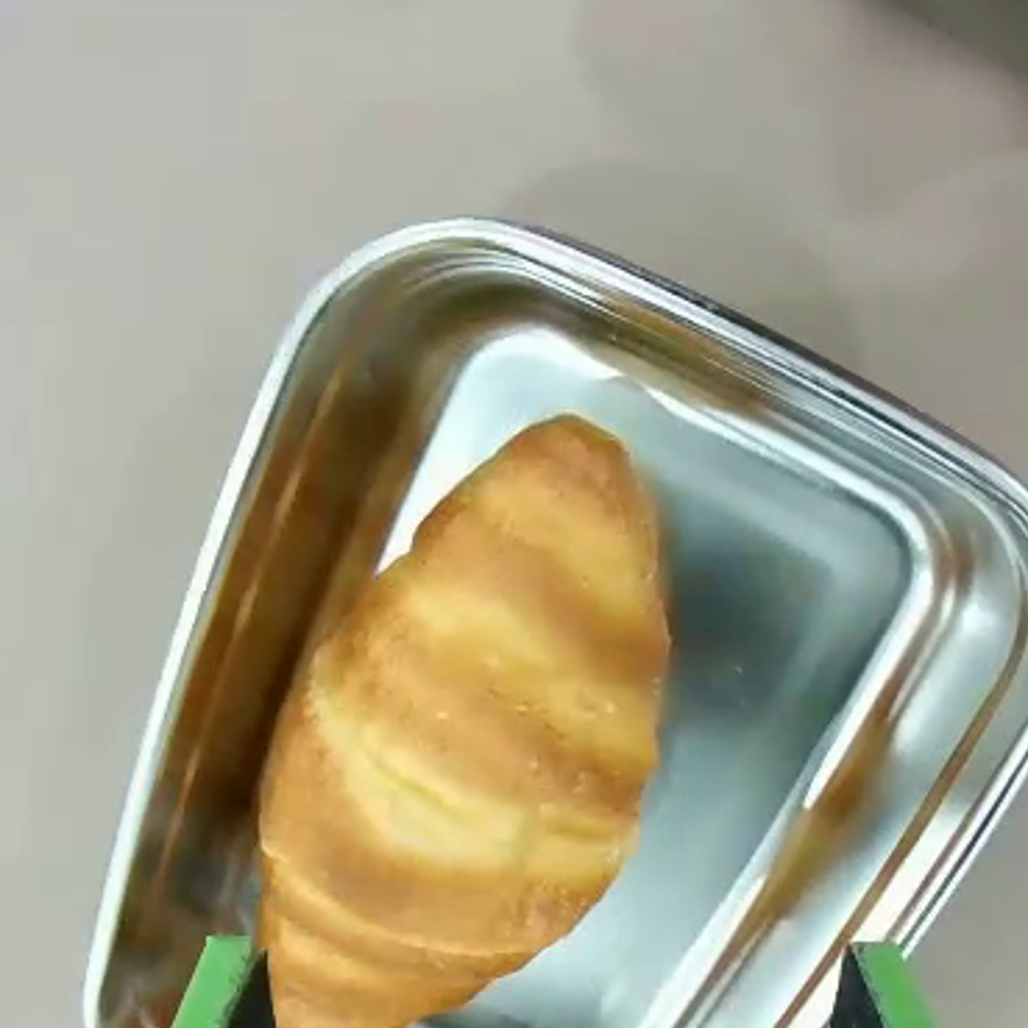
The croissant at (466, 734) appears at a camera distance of 6.4 inches.
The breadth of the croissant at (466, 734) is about 2.7 inches.
